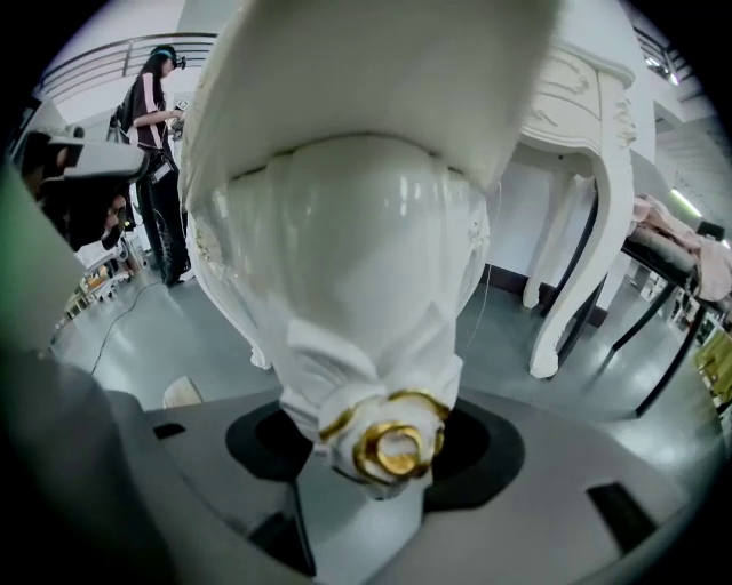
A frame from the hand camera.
So how far away from us is the spot at pixel column 502, row 179 in this picture? Reply in plain English.
Answer: The spot at pixel column 502, row 179 sits 505 millimeters from the camera.
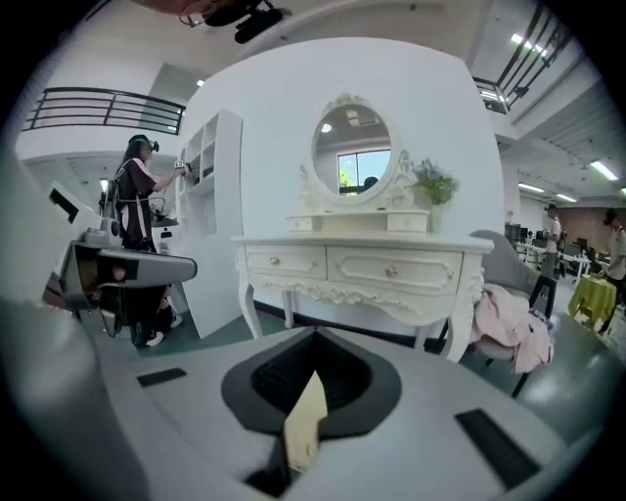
So how far away from us is the spot at pixel column 237, row 169 in this picture? Reply in plain English.
Answer: The spot at pixel column 237, row 169 sits 1133 millimeters from the camera.
